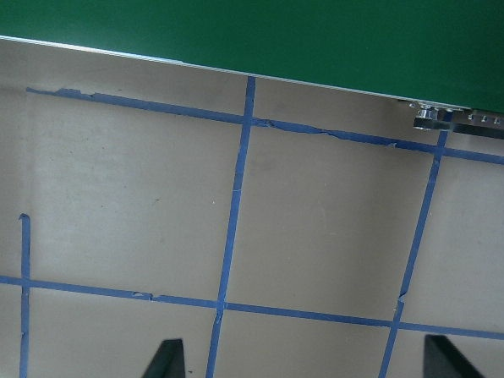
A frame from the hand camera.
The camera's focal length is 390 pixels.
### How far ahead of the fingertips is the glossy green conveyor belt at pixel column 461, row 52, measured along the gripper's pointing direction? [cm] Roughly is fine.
About 24 cm

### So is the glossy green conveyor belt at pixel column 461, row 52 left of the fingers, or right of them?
Right

